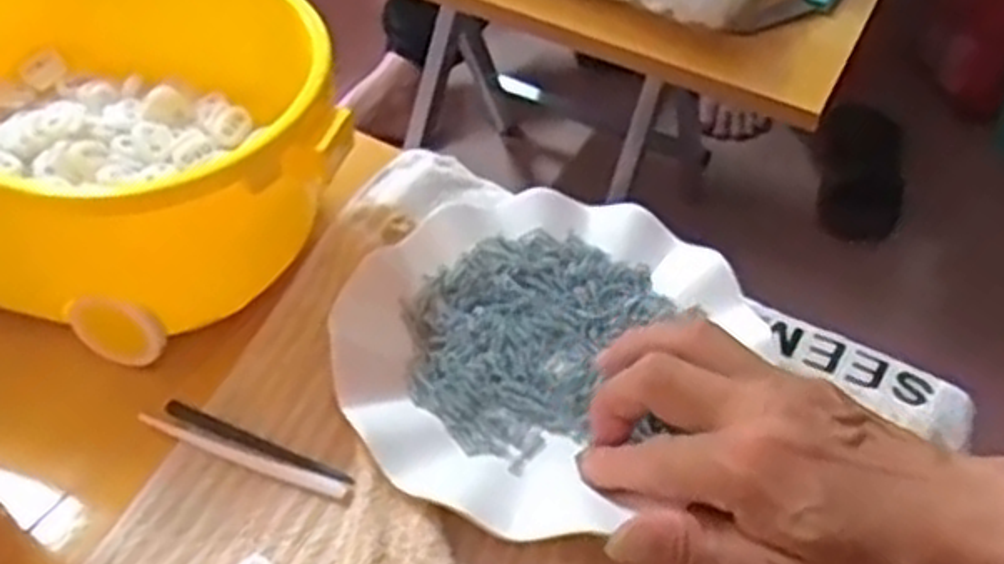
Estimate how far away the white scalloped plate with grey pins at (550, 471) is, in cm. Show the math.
Edges: (330, 359), (776, 359)
Physical size ≈ 19.5 cm
Apparent size = 776 - 330 = 446 px
Focal length ≈ 1070 px
Depth = focal length × physical size / apparent size = 1070 × 19.5 / 446 = 46.8 cm
